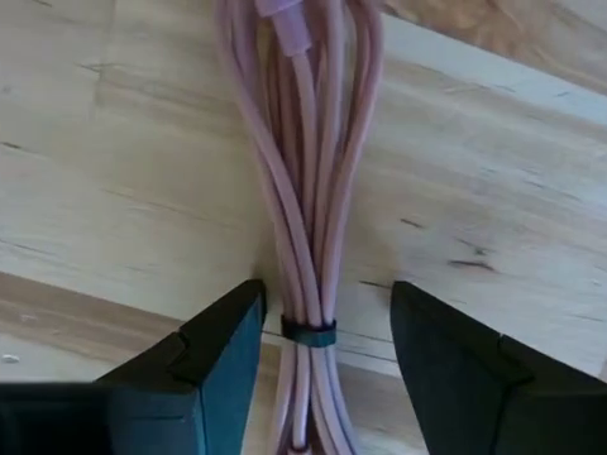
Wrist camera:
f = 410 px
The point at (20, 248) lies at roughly 9 cm from the camera.
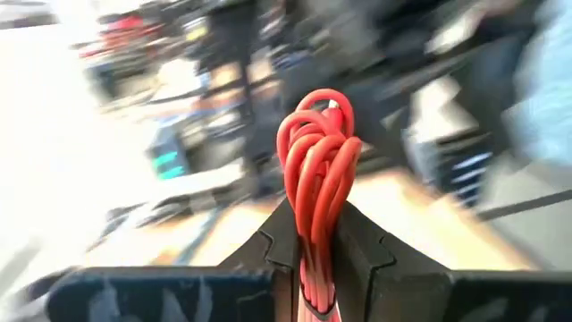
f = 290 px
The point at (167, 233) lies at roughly 64 cm from the camera.
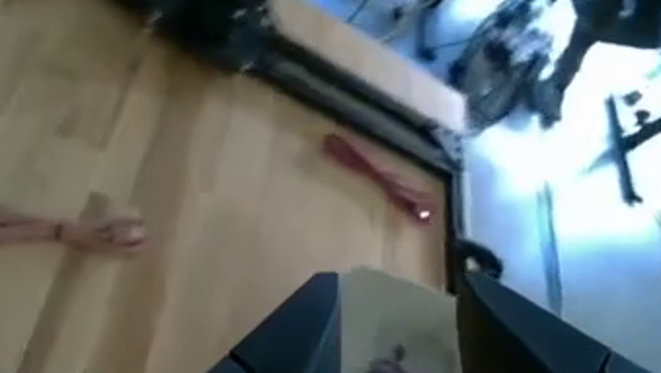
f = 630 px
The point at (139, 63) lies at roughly 64 cm from the camera.
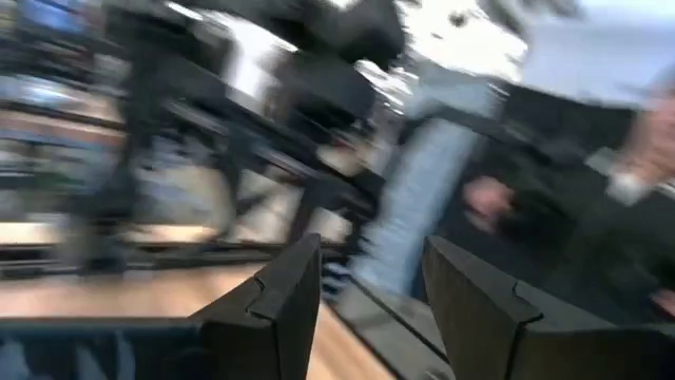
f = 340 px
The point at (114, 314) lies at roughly 49 cm from the camera.
